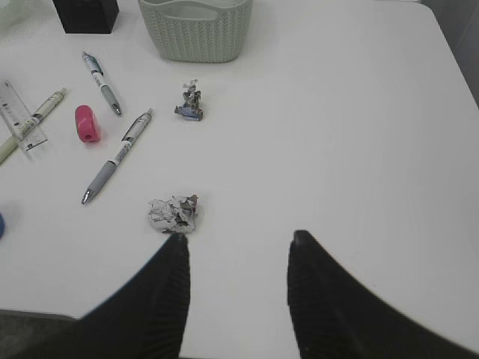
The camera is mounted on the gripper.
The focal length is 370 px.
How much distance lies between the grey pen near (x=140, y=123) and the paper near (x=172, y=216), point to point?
Approximately 15.1cm

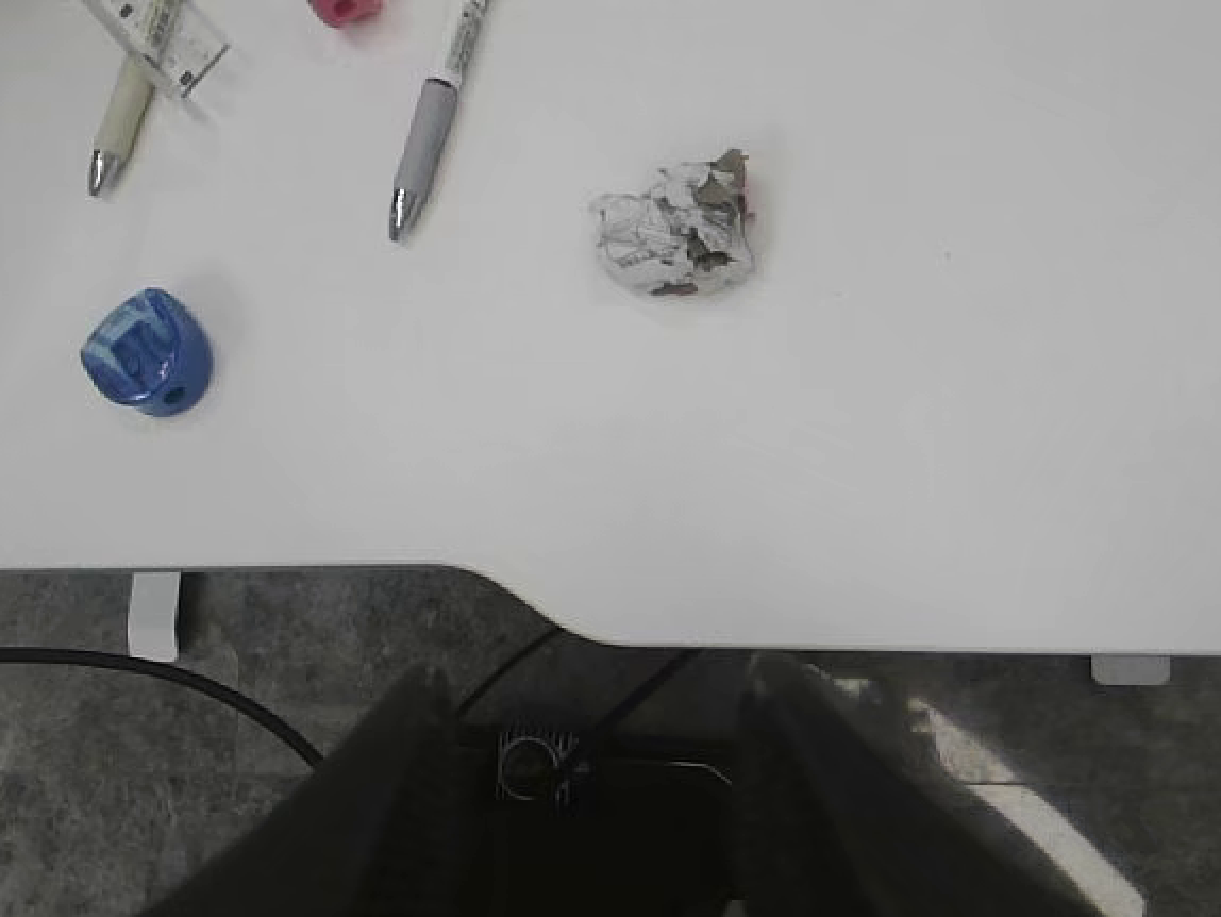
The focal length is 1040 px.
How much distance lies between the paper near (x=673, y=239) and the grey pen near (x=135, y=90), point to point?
Approximately 22.6cm

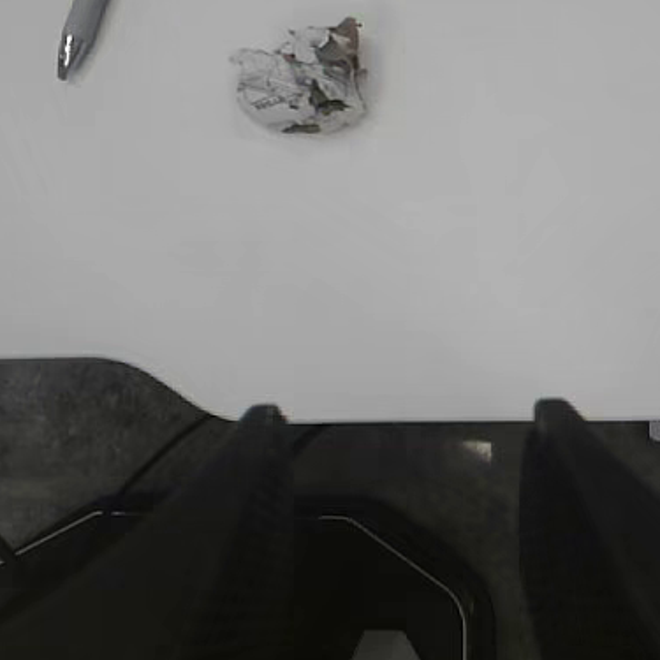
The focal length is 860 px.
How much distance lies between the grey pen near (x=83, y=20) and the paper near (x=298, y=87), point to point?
Approximately 10.1cm

